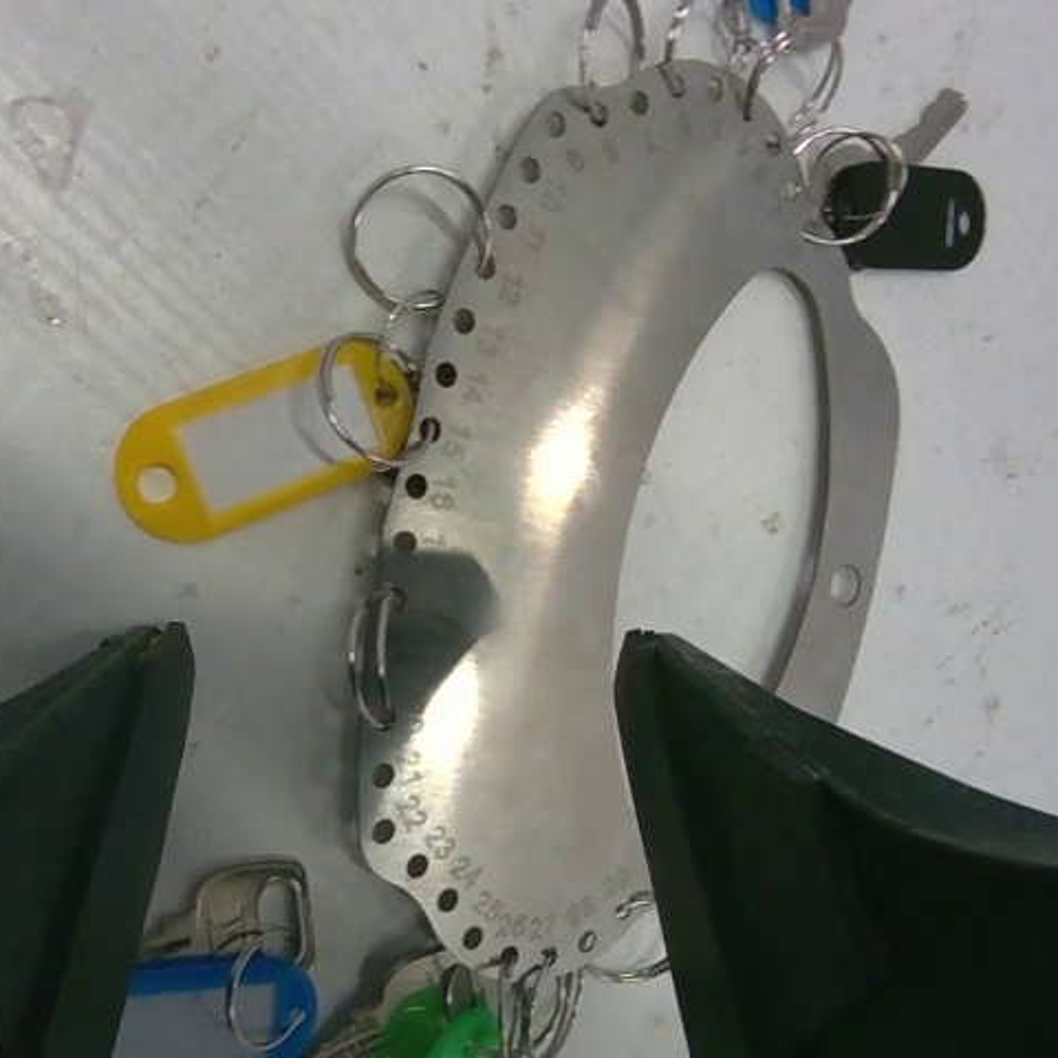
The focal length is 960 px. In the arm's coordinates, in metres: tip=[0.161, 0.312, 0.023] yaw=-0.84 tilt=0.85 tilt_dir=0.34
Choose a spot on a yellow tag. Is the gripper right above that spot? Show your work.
Yellow tag: pixel (228, 463)
Going straight down, the gripper lands at: (365, 626)
Offset right in the image ≈ -0.023 m
Offset up in the image ≈ 0.027 m
Image right, in the arm's axes = (cos(yaw), sin(yaw)) = (cos(-0.84), sin(-0.84)) = (0.667, -0.745)
Image up, in the arm's axes = (-sin(yaw), cos(yaw)) = (0.745, 0.667)
Move = offset right × image right + offset up × image up = -0.023 × (0.667, -0.745) + 0.027 × (0.745, 0.667) = (0.005, 0.035) m
Target = tip + move = (0.161, 0.312) + (0.005, 0.035) = (0.166, 0.347) m
Distance to move = √(0.005² + 0.035²) = 0.035 m
Lined up (within 0.02 m)? 0.035 ≥ 0.02, so no
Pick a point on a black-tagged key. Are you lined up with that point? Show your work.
Black-tagged key: pixel (926, 217)
Going straight down, the gripper lands at: (365, 626)
Offset right in the image ≈ 0.132 m
Offset up in the image ≈ 0.079 m
Image right, in the arm's axes = (cos(yaw), sin(yaw)) = (cos(-0.84), sin(-0.84)) = (0.667, -0.745)
Image up, in the arm's axes = (-sin(yaw), cos(yaw)) = (0.745, 0.667)
Move = offset right × image right + offset up × image up = 0.132 × (0.667, -0.745) + 0.079 × (0.745, 0.667) = (0.147, -0.046) m
Target = tip + move = (0.161, 0.312) + (0.147, -0.046) = (0.308, 0.266) m
Distance to move = √(0.147² + (-0.046)²) = 0.154 m
Lined up (within 0.02 m)? 0.154 ≥ 0.02, so no
